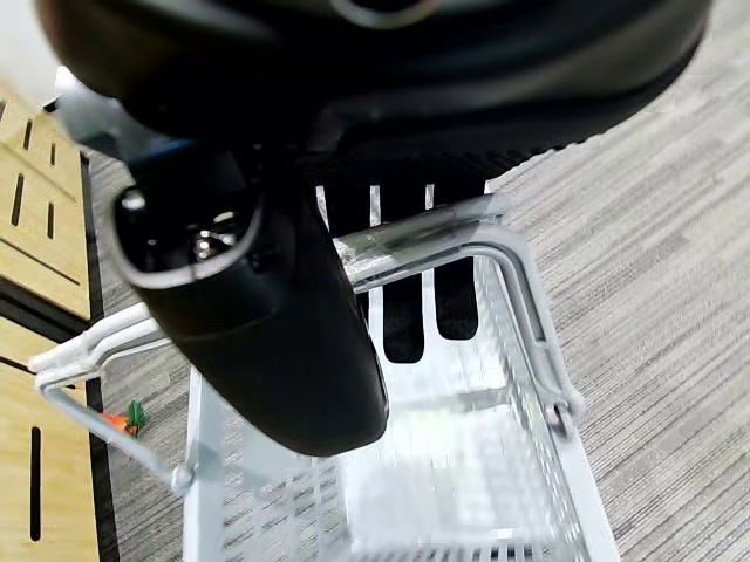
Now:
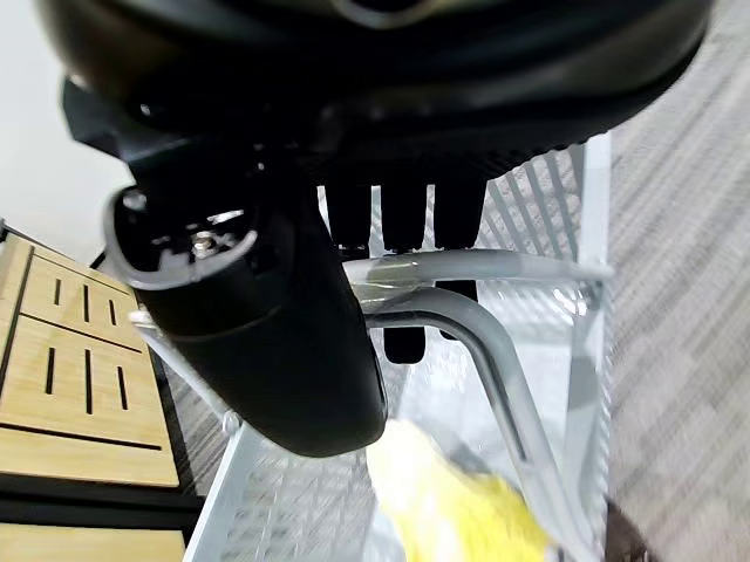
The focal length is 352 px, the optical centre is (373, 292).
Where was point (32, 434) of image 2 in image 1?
out of view
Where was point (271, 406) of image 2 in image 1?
on the gripper
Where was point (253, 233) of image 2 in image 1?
on the gripper
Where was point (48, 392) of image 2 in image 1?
out of view
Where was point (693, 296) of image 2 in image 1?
[578, 270]
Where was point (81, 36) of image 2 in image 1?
on the gripper
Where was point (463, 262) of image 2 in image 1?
moved
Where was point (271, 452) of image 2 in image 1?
hidden
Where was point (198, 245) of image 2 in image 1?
on the gripper
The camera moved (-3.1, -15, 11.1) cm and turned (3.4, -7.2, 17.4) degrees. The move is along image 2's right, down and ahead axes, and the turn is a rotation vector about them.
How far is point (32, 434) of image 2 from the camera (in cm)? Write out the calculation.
In image 1: out of view, so can't triangulate
Depth ~ 78.0 cm
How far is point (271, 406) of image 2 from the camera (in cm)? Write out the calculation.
In image 1: it moves with the camera, so can't triangulate
Depth ~ 7.3 cm
